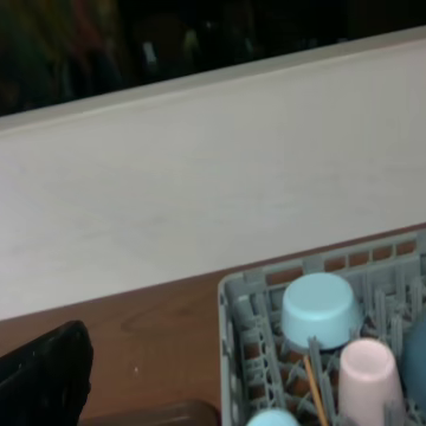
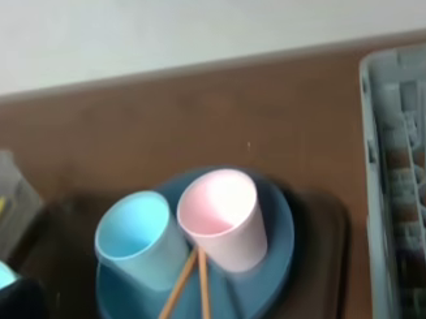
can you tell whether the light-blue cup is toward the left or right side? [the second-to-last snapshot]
right

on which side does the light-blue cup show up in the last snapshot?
left

